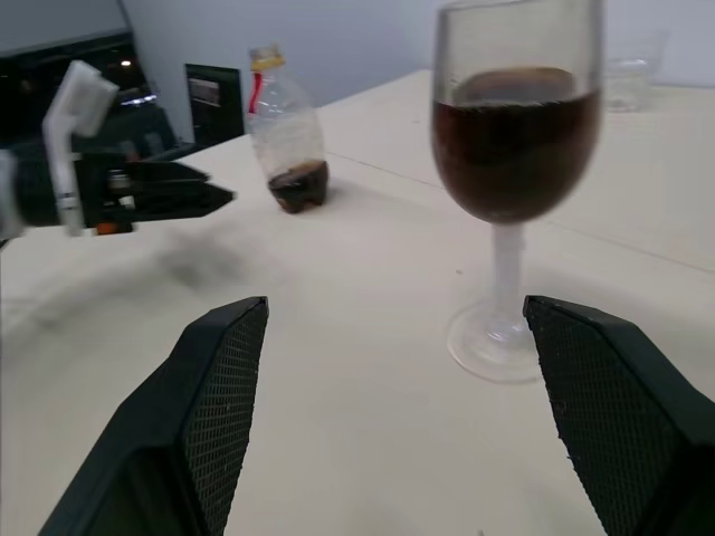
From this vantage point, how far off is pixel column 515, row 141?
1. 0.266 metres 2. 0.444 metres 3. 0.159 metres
3. 0.159 metres
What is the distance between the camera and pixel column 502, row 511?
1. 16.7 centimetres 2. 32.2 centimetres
1. 16.7 centimetres
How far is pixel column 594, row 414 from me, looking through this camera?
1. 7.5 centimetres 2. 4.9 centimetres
1. 7.5 centimetres
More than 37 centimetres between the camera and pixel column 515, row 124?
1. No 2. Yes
1. No
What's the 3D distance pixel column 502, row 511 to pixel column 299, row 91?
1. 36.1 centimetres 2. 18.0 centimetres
1. 36.1 centimetres
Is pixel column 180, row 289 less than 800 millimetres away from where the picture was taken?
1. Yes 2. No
1. Yes
